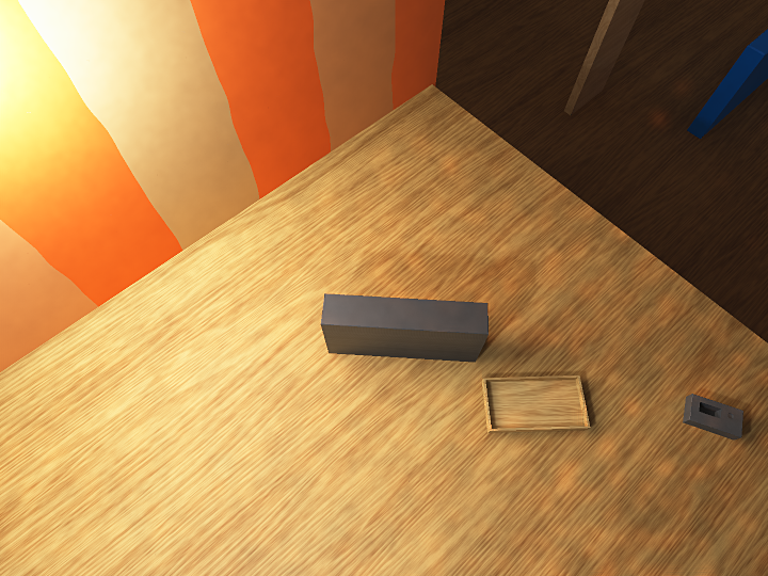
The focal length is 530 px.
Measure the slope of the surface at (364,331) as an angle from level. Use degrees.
88 degrees

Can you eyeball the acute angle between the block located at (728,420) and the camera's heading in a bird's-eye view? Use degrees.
69 degrees

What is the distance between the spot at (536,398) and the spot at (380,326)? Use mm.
285 millimetres

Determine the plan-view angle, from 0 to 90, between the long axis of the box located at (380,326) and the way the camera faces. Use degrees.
86 degrees

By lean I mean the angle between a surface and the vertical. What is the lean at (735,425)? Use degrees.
90 degrees

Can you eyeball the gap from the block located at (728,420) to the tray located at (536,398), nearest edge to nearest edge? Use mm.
152 millimetres

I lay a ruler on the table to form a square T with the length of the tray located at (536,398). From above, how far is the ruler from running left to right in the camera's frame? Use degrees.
88 degrees

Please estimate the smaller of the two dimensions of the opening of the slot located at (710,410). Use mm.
16 millimetres

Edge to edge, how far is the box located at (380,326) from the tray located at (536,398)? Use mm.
32 millimetres

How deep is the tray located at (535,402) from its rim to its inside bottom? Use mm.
13 millimetres

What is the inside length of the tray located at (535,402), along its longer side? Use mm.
148 millimetres

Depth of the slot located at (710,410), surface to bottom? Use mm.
18 millimetres

